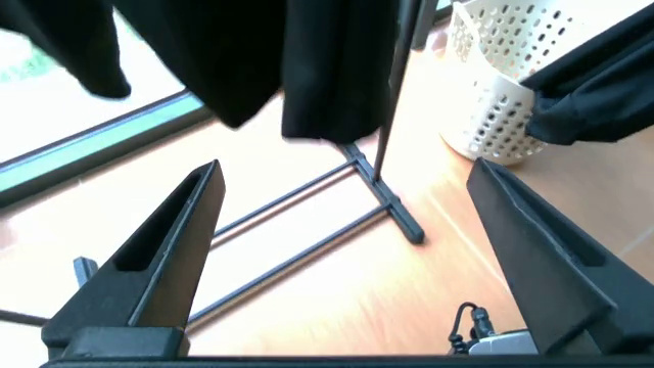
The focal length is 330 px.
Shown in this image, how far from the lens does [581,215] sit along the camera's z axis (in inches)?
35.08

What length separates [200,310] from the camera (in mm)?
852

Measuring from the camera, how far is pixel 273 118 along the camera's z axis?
1.182 m

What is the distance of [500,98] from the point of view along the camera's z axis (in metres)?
0.760

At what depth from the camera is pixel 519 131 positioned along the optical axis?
2.639 ft

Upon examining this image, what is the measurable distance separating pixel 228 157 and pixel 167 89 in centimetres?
29.3

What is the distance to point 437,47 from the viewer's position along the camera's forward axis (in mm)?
1285

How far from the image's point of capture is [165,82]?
3.449 feet

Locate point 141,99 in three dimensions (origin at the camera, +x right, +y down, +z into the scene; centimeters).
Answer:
(-58.1, -27.7, 105.1)

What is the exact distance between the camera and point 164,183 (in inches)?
40.84

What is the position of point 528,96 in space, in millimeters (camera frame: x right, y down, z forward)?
(445, -196, 717)

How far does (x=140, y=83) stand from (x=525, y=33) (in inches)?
45.32

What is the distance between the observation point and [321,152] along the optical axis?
1101 millimetres

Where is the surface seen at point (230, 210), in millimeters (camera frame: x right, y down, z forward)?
(-283, 71, 1004)
